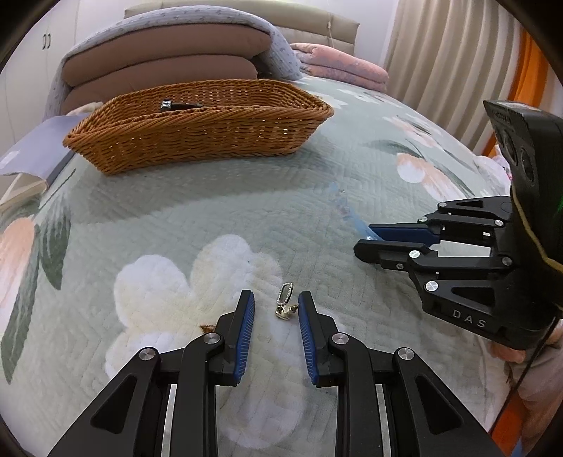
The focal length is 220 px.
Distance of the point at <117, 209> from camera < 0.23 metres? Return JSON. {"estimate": true}
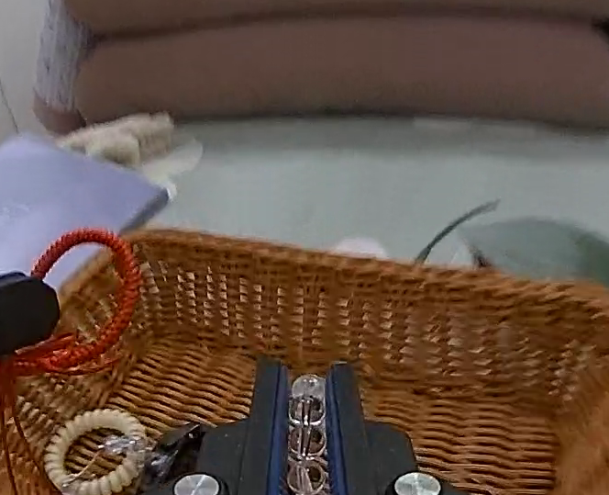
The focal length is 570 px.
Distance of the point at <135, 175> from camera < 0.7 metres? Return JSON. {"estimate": true}
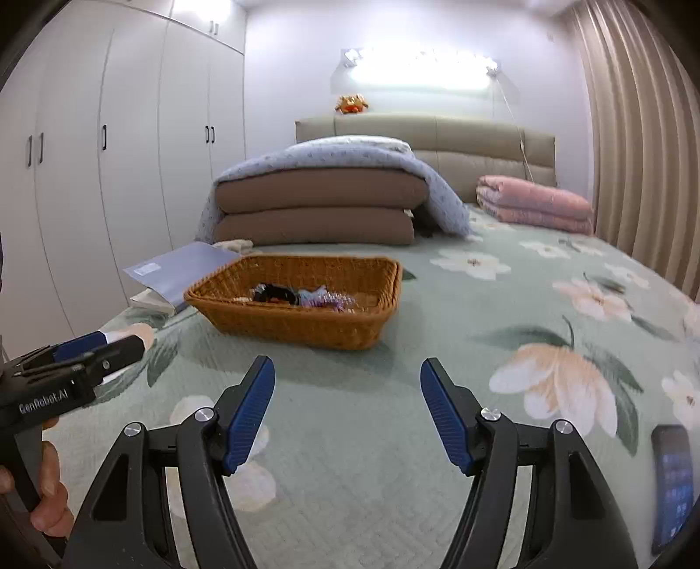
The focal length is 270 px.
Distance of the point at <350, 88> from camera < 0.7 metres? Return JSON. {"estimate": false}
